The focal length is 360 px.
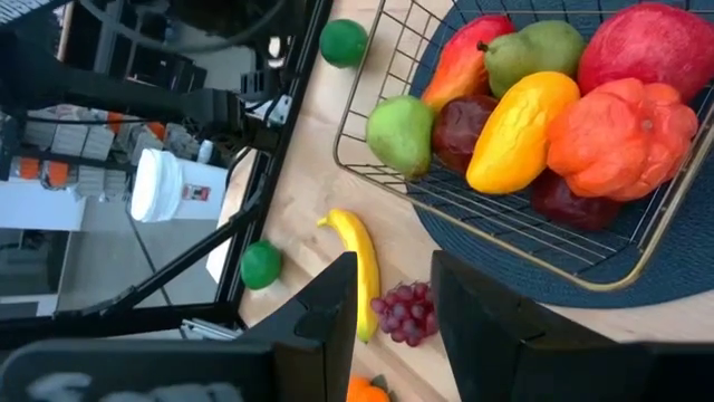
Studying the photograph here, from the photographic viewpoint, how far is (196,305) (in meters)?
0.68

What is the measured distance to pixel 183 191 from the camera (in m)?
2.26

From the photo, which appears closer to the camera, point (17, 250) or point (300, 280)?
point (300, 280)

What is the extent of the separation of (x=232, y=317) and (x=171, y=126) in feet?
8.81

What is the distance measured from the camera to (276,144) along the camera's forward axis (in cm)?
65.7

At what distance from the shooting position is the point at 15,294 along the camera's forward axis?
4.84 meters

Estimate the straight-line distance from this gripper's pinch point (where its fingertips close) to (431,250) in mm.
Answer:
332

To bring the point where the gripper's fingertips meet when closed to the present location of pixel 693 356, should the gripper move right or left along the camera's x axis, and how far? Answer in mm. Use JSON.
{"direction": "right", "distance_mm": 21}

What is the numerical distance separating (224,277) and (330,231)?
1.036 feet

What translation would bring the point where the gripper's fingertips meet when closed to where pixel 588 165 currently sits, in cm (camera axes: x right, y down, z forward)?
(13.4, -4.2, 11.5)

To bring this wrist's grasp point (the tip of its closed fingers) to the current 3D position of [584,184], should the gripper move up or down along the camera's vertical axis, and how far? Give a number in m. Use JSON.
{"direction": "up", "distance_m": 0.030}

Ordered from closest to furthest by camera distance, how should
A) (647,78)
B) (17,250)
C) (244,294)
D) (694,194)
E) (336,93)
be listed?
(647,78) < (694,194) < (336,93) < (244,294) < (17,250)

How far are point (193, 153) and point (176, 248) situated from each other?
1074 millimetres

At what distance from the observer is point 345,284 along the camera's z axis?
0.08m

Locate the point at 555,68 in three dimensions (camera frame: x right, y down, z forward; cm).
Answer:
(16.2, -11.1, 29.4)

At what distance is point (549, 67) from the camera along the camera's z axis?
294 millimetres

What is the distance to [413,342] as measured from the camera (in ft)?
1.34

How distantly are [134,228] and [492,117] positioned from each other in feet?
14.95

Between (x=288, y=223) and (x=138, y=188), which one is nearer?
(x=288, y=223)

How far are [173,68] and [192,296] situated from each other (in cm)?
216.1

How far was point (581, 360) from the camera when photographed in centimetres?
4.4

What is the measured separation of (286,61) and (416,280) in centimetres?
47.4

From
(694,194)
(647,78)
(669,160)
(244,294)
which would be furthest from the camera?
(244,294)

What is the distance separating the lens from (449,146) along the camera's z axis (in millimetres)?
340

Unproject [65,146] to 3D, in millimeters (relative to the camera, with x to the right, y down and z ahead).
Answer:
(-1722, -331, 2095)

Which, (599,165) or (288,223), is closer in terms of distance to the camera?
(599,165)

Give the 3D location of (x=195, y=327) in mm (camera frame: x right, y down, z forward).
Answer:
(-299, 229, 660)
